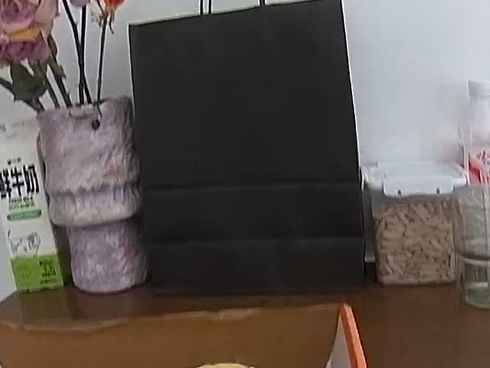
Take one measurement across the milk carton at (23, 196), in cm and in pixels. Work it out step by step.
True span: about 22.9 cm
Opposite edges: (11, 125), (39, 289)
Span in the image = sqrt((39 - 11)^2 + (289 - 125)^2) = 166 px
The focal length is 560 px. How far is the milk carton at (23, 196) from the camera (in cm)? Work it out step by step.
Distance = focal length * true span / span in the image = 560 * 22.9 / 166 = 77.3 cm
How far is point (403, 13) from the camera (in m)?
0.606
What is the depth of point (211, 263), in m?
0.658
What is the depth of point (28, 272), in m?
0.751
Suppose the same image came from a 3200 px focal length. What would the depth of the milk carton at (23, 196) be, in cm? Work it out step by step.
Distance = focal length * true span / span in the image = 3200 * 22.9 / 166 = 441.4 cm
